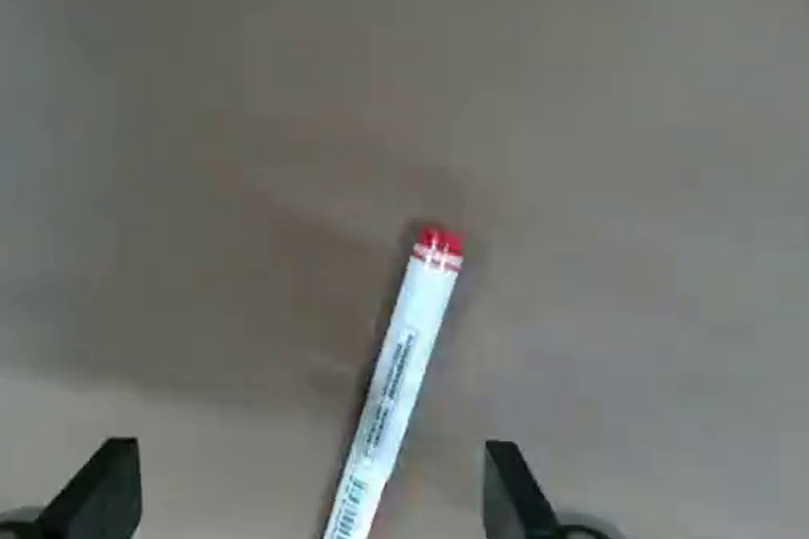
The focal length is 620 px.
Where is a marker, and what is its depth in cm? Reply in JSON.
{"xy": [435, 259], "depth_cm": 17.2}
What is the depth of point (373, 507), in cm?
18.6
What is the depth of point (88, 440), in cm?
18.9
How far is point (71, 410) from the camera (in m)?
0.19
